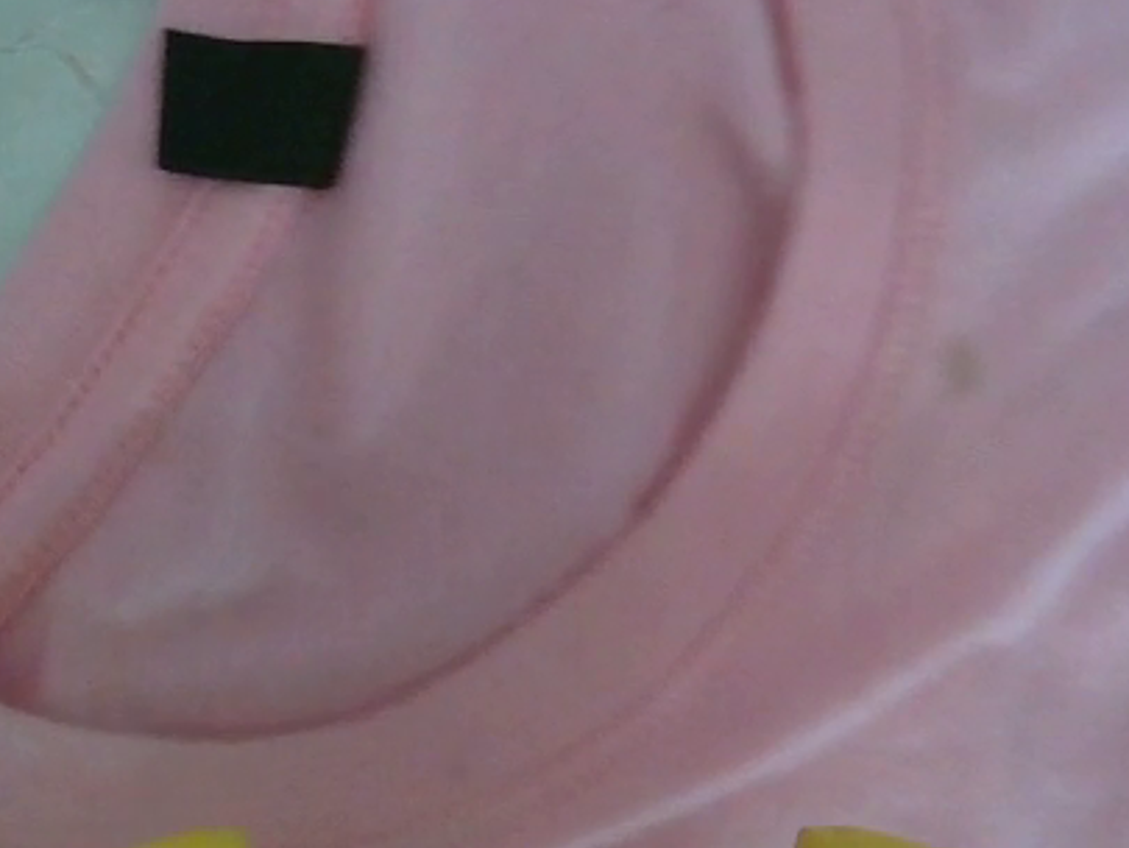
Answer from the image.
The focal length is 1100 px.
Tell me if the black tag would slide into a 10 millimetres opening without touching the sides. no
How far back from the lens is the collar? around 140 millimetres
